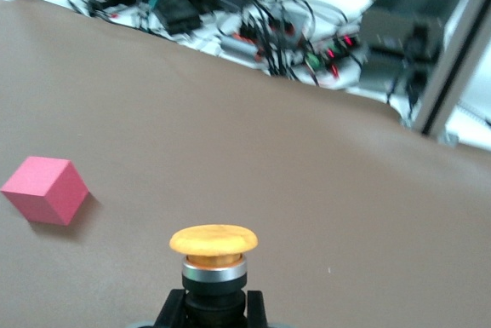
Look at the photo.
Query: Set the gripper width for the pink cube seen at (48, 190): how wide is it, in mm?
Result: 84 mm.
